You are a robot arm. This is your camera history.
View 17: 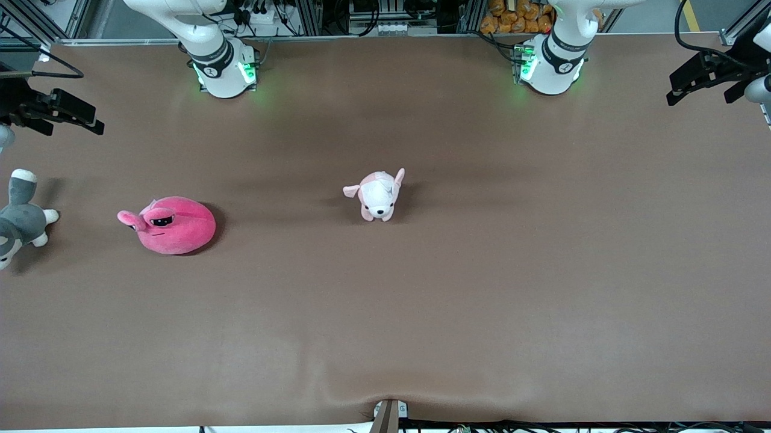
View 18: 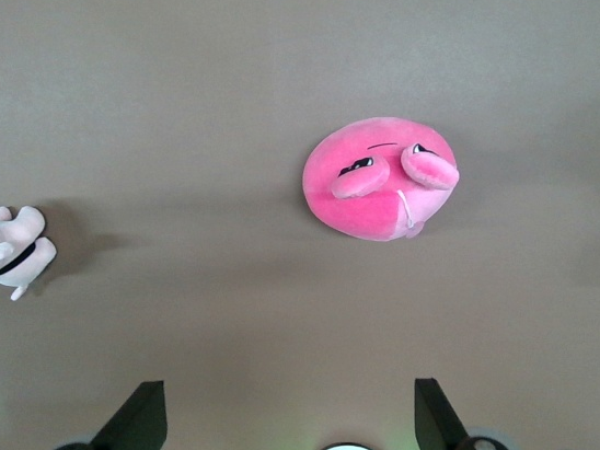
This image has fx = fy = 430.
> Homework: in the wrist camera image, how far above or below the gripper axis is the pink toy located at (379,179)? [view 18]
8.3 cm up
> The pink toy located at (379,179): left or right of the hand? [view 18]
right
